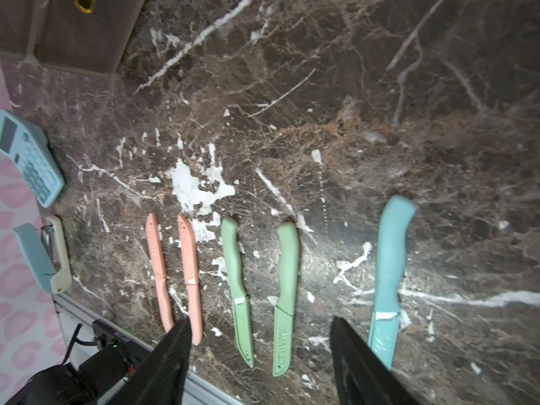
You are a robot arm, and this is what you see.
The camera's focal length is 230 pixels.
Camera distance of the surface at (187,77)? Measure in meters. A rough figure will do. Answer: 0.23
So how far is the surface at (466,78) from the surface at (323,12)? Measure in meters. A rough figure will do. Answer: 0.10
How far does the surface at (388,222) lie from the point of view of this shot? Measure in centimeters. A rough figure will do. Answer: 16
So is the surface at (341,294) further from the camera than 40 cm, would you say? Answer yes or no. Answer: no
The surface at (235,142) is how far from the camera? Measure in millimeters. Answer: 219
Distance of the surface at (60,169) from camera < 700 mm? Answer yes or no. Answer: yes
